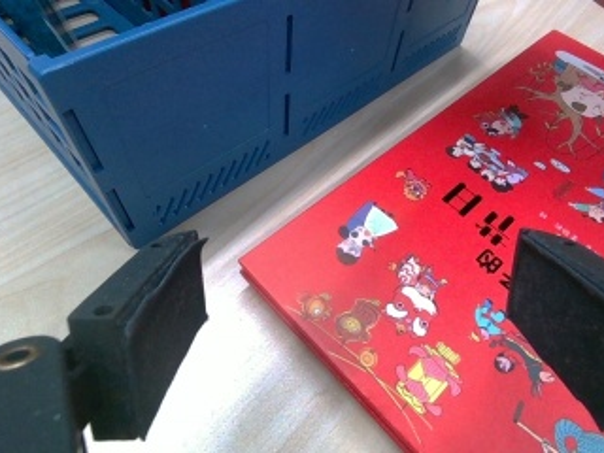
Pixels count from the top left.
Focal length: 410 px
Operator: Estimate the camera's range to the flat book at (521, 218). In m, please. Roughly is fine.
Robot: 0.17 m
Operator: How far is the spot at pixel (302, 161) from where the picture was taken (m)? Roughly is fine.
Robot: 0.21 m
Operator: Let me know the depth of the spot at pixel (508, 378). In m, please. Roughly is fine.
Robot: 0.14 m
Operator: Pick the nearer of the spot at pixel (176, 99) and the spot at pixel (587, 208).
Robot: the spot at pixel (176, 99)
